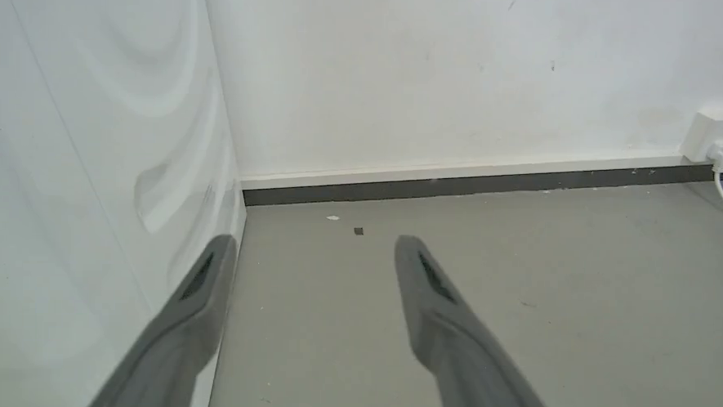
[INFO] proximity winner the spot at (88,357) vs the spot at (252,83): the spot at (88,357)
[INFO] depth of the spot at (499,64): 71.6cm
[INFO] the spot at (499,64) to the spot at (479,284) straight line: 36.6cm
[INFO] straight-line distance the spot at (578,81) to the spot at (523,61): 11.3cm
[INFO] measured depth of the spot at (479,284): 66.8cm
